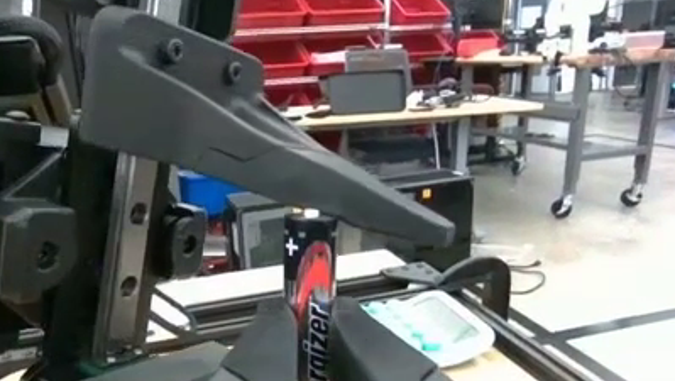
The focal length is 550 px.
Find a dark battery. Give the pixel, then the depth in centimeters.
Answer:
(310, 332), 9.1 centimeters

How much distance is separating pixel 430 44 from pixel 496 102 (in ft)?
2.88

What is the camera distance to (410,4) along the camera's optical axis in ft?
13.56

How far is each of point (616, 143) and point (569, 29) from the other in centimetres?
97.1

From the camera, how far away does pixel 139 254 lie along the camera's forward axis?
0.468ft

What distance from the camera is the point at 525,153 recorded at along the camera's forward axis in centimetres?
470.9

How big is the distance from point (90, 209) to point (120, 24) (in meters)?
0.05

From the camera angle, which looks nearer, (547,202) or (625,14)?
(547,202)

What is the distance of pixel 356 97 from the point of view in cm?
306.0

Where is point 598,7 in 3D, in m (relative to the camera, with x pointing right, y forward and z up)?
(1.444, 3.389, 1.020)

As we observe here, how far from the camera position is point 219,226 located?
2586 mm

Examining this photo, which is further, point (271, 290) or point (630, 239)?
point (630, 239)

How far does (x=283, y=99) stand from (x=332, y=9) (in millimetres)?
685

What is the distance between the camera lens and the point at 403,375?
72 millimetres

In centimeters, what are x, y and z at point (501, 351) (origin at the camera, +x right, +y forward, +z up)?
(15.1, 53.0, -15.1)

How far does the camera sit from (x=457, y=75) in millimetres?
3952

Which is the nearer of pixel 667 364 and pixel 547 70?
pixel 667 364

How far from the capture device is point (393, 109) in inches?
121.54
